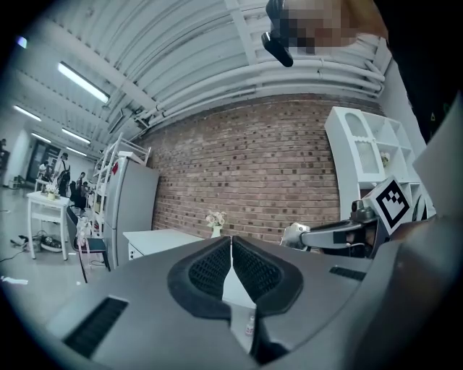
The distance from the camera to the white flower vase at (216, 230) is 81 cm.
